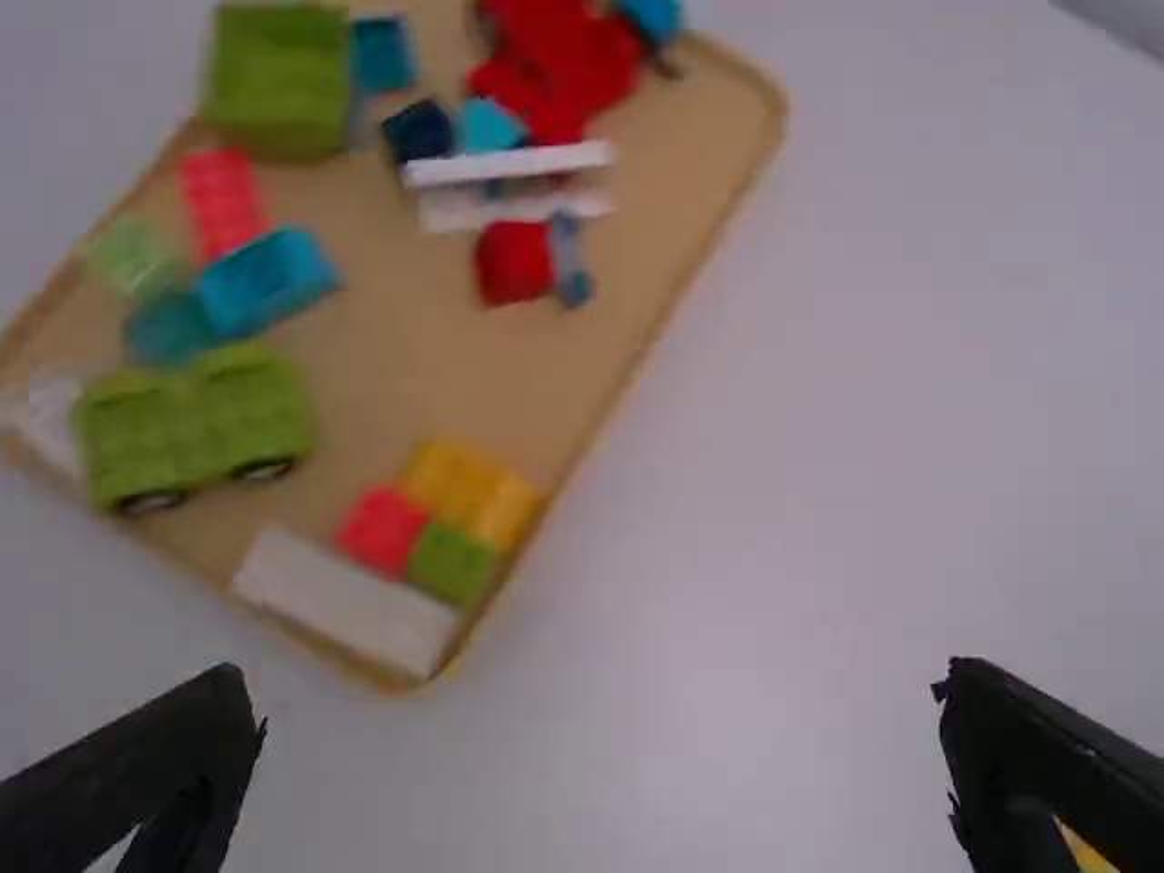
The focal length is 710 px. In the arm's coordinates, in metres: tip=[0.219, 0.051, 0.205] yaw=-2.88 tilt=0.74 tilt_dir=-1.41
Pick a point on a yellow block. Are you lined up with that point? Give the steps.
Yellow block: pixel (475, 493)
Where the gripper would land if it went straight down: (553, 663)
Gap right in the image: about -0.038 m
Gap up in the image: about 0.075 m
Image right, in the arm's axes = (cos(yaw), sin(yaw)) = (cos(-2.88), sin(-2.88)) = (-0.966, -0.259)
Image up, in the arm's axes = (-sin(yaw), cos(yaw)) = (0.259, -0.966)
Move = gap right * image right + gap up * image up = -0.038 * (-0.966, -0.259) + 0.075 * (0.259, -0.966) = (0.056, -0.063) m
Goal = tip + move = (0.219, 0.051) + (0.056, -0.063) = (0.275, -0.012) m
Length of the move = sqrt(0.056^2 + (-0.063)^2) = 0.084 m
Lined up (within 0.02 m)? 0.084 >= 0.02, so no
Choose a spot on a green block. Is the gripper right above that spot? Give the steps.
Green block: pixel (451, 566)
Where the gripper would land if it went straight down: (553, 663)
Gap right in the image: about -0.046 m
Gap up in the image: about 0.042 m
Image right, in the arm's axes = (cos(yaw), sin(yaw)) = (cos(-2.88), sin(-2.88)) = (-0.966, -0.259)
Image up, in the arm's axes = (-sin(yaw), cos(yaw)) = (0.259, -0.966)
Move = gap right * image right + gap up * image up = -0.046 * (-0.966, -0.259) + 0.042 * (0.259, -0.966) = (0.055, -0.029) m
Goal = tip + move = (0.219, 0.051) + (0.055, -0.029) = (0.274, 0.022) m
Length of the move = sqrt(0.055^2 + (-0.029)^2) = 0.062 m
Lined up (within 0.02 m)? 0.062 >= 0.02, so no
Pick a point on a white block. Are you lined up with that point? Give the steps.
White block: pixel (346, 601)
Where the gripper would land if it went straight down: (553, 663)
Gap right in the image: about -0.093 m
Gap up in the image: about 0.027 m
Image right, in the arm's axes = (cos(yaw), sin(yaw)) = (cos(-2.88), sin(-2.88)) = (-0.966, -0.259)
Image up, in the arm's axes = (-sin(yaw), cos(yaw)) = (0.259, -0.966)
Move = gap right * image right + gap up * image up = -0.093 * (-0.966, -0.259) + 0.027 * (0.259, -0.966) = (0.097, -0.002) m
Goal = tip + move = (0.219, 0.051) + (0.097, -0.002) = (0.316, 0.049) m
Length of the move = sqrt(0.097^2 + (-0.002)^2) = 0.097 m
Lined up (within 0.02 m)? 0.097 >= 0.02, so no
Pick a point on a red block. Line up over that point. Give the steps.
Red block: pixel (382, 531)
Where the gripper would land if it went straight down: (553, 663)
Gap right in the image: about -0.077 m
Gap up in the image: about 0.057 m
Image right, in the arm's axes = (cos(yaw), sin(yaw)) = (cos(-2.88), sin(-2.88)) = (-0.966, -0.259)
Image up, in the arm's axes = (-sin(yaw), cos(yaw)) = (0.259, -0.966)
Move = gap right * image right + gap up * image up = -0.077 * (-0.966, -0.259) + 0.057 * (0.259, -0.966) = (0.089, -0.035) m
Goal = tip + move = (0.219, 0.051) + (0.089, -0.035) = (0.308, 0.016) m
Length of the move = sqrt(0.089^2 + (-0.035)^2) = 0.096 m
Lined up already (within 0.02 m)? 0.096 >= 0.02, so no
